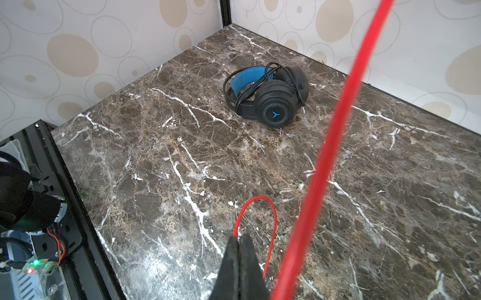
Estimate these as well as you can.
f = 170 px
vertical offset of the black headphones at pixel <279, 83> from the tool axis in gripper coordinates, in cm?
It's 4.0 cm up.
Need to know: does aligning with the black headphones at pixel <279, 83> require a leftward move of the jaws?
No
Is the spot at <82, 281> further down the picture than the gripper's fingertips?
Yes.
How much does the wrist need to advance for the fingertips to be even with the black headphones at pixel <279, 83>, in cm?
31.3 cm ahead.
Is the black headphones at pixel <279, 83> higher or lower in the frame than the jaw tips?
In the frame, the black headphones at pixel <279, 83> appears higher than the jaw tips.
